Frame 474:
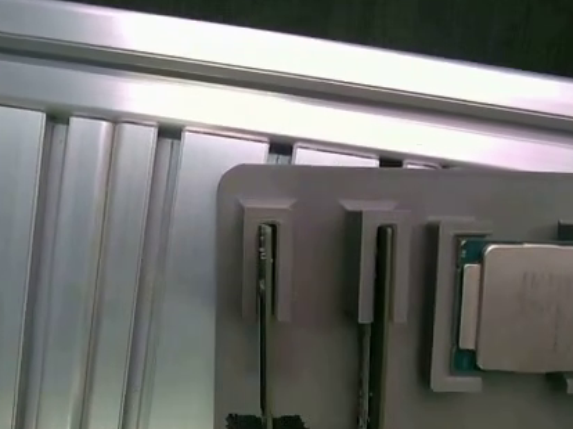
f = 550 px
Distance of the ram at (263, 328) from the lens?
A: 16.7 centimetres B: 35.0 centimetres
A
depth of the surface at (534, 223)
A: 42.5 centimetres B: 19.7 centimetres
B
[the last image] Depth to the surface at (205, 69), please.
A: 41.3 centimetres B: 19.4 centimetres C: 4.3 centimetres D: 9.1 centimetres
B
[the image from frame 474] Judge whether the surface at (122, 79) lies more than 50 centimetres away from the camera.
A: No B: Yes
A
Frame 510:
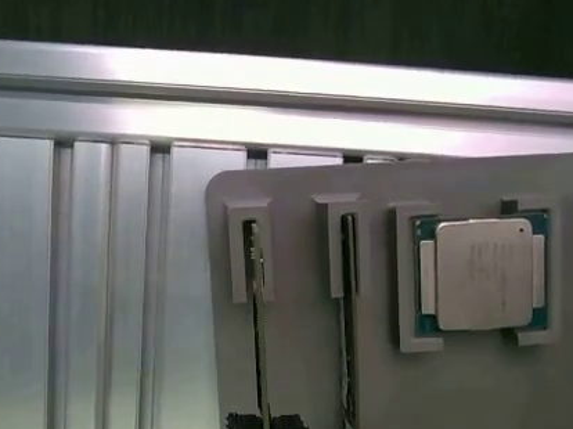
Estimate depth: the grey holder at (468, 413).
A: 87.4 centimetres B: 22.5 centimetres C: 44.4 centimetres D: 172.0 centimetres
B
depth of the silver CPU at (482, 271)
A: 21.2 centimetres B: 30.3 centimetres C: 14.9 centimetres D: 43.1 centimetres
A
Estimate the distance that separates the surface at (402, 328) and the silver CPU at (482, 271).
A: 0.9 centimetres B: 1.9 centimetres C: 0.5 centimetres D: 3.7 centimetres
D
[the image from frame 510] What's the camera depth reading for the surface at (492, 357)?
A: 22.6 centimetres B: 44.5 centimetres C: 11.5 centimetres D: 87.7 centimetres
A
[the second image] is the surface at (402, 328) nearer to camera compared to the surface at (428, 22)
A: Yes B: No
A
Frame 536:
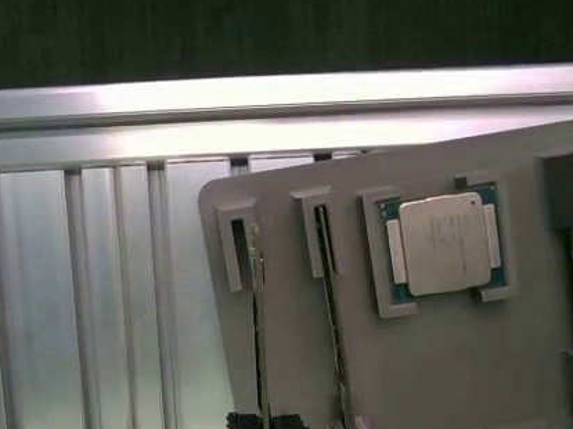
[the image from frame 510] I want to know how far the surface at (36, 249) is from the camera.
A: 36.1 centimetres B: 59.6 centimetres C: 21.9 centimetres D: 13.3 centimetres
C
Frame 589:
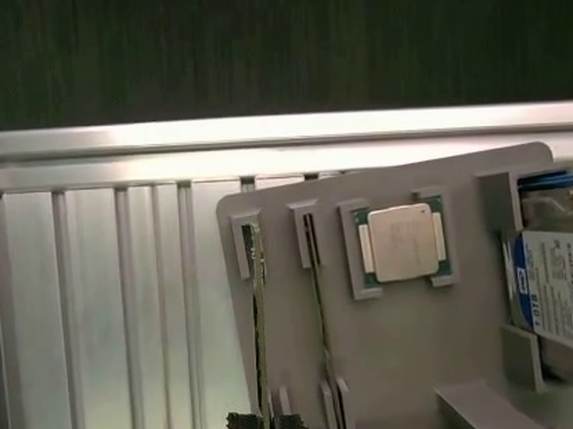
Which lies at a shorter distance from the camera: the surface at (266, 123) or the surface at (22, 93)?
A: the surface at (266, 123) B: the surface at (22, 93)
A
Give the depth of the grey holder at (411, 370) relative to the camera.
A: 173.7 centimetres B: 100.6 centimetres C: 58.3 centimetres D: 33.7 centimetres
D
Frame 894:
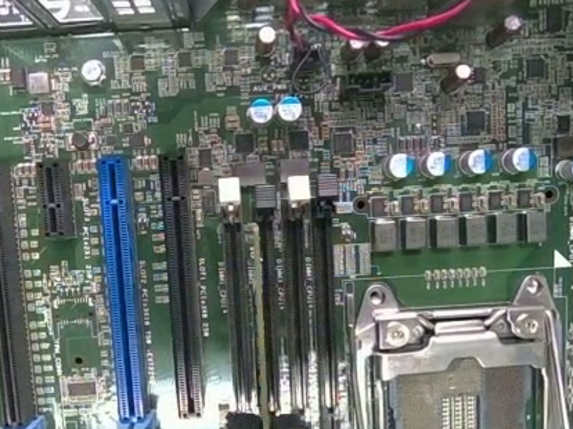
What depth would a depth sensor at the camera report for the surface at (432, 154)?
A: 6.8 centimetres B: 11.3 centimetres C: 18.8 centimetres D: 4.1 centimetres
C
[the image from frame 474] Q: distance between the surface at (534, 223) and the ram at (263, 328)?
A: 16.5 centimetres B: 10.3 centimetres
B
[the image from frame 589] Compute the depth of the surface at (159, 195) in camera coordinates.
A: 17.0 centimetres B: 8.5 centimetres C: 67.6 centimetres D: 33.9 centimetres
D
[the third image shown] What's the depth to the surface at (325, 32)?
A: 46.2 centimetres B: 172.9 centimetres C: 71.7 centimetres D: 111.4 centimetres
D
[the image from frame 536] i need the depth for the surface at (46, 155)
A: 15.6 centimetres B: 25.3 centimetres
B
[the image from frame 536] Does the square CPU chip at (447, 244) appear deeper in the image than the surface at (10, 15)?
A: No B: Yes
A
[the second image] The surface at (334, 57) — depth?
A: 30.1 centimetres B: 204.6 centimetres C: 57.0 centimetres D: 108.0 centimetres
D
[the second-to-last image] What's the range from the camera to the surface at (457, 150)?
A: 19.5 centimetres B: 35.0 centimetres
B
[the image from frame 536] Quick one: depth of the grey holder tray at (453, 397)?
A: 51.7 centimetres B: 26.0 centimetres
B
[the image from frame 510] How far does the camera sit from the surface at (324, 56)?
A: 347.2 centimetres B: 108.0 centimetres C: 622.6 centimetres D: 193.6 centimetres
B
